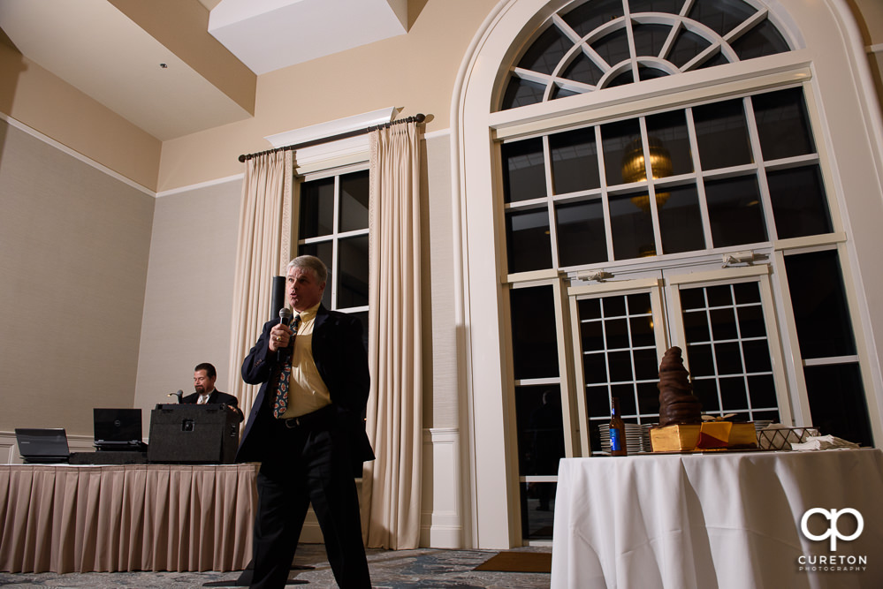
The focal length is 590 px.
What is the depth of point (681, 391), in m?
2.02
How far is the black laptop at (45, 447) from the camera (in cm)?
379.5
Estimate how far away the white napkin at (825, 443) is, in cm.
201.0
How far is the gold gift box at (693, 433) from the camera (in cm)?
188.3
